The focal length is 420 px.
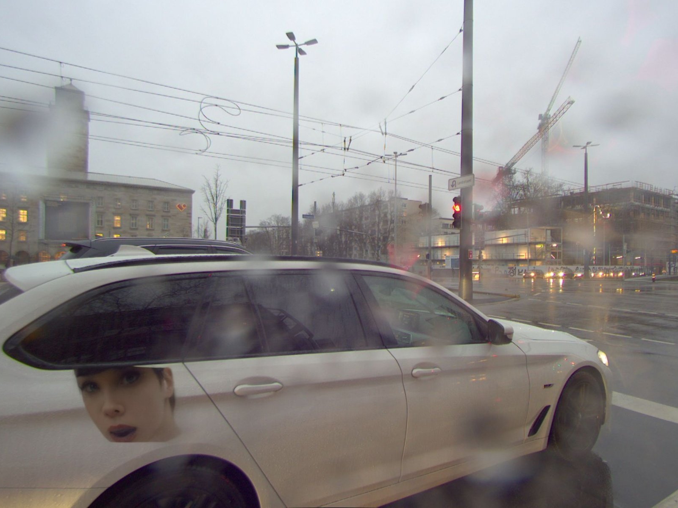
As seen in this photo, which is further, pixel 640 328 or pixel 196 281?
pixel 640 328

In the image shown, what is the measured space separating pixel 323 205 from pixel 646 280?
106 ft

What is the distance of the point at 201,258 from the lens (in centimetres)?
206

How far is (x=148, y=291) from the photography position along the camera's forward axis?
1.92 metres

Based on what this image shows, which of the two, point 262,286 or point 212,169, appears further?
point 212,169

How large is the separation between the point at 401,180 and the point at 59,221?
4565cm

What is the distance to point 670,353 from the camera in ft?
22.2

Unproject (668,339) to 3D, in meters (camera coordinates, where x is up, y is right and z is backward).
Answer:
(-1.54, 6.16, -7.80)

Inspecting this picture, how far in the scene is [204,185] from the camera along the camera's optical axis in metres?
22.2

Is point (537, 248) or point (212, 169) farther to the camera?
point (537, 248)

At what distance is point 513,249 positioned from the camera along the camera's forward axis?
253 feet

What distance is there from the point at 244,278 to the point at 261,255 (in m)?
0.17

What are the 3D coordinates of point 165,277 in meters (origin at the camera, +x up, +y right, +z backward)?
(-0.11, -0.82, -1.96)

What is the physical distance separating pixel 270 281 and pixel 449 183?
1379 centimetres

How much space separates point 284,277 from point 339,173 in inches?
842

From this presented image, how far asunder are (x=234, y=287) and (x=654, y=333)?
9.19 m

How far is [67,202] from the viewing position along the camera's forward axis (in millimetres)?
46719

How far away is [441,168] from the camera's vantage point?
15.0 m

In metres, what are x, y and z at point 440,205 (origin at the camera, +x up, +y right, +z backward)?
(1.71, 3.70, -15.23)

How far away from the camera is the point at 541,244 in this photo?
7696 centimetres

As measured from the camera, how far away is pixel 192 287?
2026mm

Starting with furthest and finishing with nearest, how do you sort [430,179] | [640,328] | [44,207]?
[44,207]
[430,179]
[640,328]

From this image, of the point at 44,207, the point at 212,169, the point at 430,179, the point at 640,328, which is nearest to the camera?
the point at 640,328
